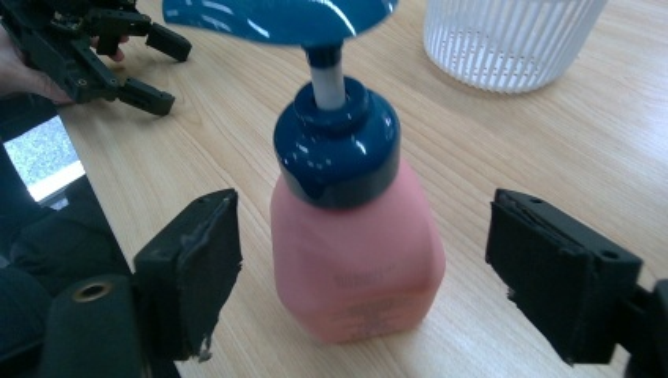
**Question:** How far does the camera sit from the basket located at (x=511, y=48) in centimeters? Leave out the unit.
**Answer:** 23.9

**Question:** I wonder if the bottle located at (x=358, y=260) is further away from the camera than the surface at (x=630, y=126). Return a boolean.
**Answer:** False

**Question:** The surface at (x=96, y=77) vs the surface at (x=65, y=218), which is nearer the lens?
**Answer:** surface at (x=96, y=77)

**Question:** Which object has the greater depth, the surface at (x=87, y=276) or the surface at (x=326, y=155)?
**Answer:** surface at (x=87, y=276)

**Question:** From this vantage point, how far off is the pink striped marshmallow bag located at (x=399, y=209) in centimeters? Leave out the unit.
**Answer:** Not visible

